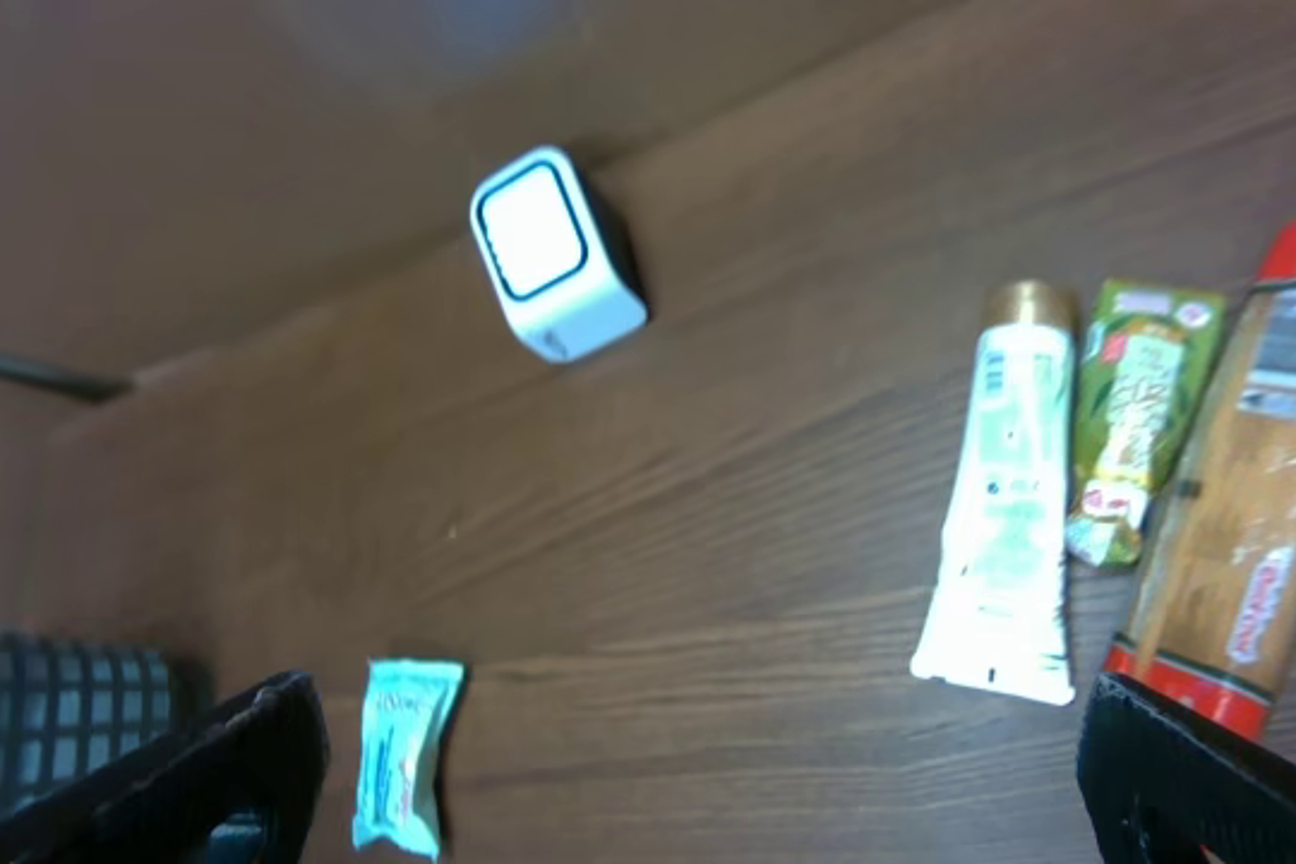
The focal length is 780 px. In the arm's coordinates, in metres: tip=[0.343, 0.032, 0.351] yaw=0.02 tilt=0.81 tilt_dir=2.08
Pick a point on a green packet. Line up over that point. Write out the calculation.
Green packet: pixel (1150, 339)
Spot straight below the gripper: (993, 660)
Offset right in the picture: about 0.085 m
Offset up in the picture: about 0.147 m
Picture right, in the arm's axes = (cos(yaw), sin(yaw)) = (cos(0.02), sin(0.02)) = (1.000, 0.020)
Picture up, in the arm's axes = (-sin(yaw), cos(yaw)) = (-0.020, 1.000)
Move = offset right * picture right + offset up * picture up = 0.085 * (1.000, 0.020) + 0.147 * (-0.020, 1.000) = (0.082, 0.149) m
Goal = tip + move = (0.343, 0.032) + (0.082, 0.149) = (0.425, 0.181) m
Length of the move = sqrt(0.082^2 + 0.149^2) = 0.170 m
Lined up to begin with (within 0.02 m)? 0.170 >= 0.02, so no
